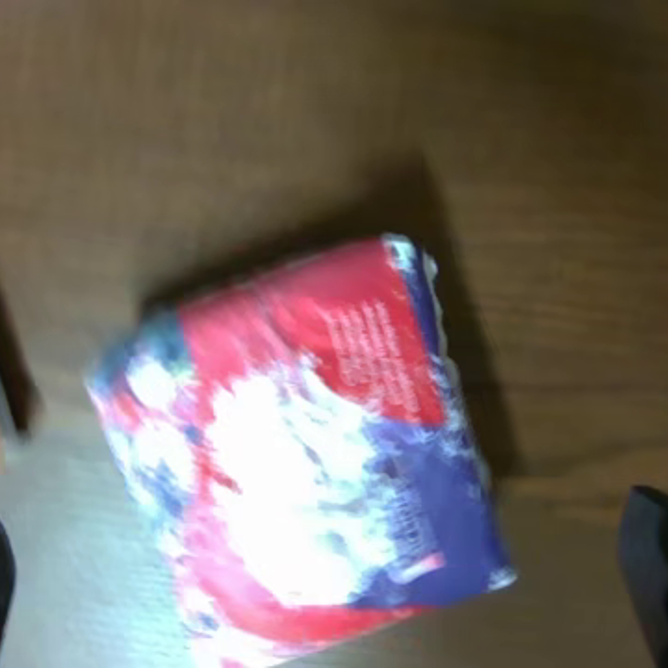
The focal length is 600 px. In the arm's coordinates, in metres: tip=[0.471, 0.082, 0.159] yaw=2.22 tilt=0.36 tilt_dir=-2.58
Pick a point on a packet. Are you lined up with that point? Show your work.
Packet: pixel (275, 392)
Where the gripper would land: (287, 414)
Gap right in the picture ≈ -0.004 m
Gap up in the picture ≈ 0.007 m
Picture right, in the arm's axes = (cos(yaw), sin(yaw)) = (cos(2.22), sin(2.22)) = (-0.605, 0.797)
Picture up, in the arm's axes = (-sin(yaw), cos(yaw)) = (-0.797, -0.605)
Move = gap right * picture right + gap up * picture up = -0.004 * (-0.605, 0.797) + 0.007 * (-0.797, -0.605) = (-0.003, -0.007) m
New position = tip + move = (0.471, 0.082) + (-0.003, -0.007) = (0.468, 0.075) m
Length of the move = sqrt((-0.003)^2 + (-0.007)^2) = 0.008 m
Lined up (within 0.02 m)? 0.008 < 0.02, so yes
